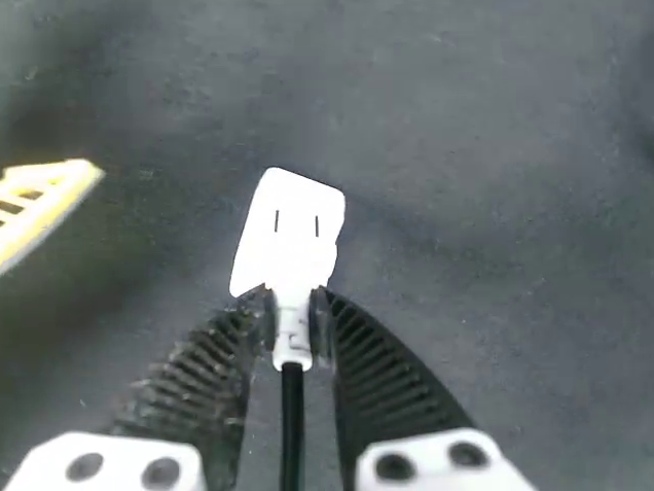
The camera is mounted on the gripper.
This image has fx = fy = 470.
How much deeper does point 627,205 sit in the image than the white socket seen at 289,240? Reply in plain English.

Taking the white socket seen at 289,240 as the reference, point 627,205 is farther away by 2.3cm.

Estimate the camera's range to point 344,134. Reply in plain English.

Point 344,134 lies at roughly 16.6cm from the camera.

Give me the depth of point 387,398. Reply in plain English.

Measured from the camera, point 387,398 is 9.2cm away.

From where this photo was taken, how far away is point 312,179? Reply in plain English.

Relative to the camera, point 312,179 sits at a depth of 17.3cm.

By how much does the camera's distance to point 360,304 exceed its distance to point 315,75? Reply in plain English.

From the camera, point 360,304 is more distant than point 315,75 by 4.0cm.

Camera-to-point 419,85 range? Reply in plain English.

Point 419,85 sits 15.8cm from the camera.

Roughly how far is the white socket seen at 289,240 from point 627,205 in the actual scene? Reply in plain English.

The Euclidean distance from the white socket seen at 289,240 to point 627,205 measures 12.7cm.

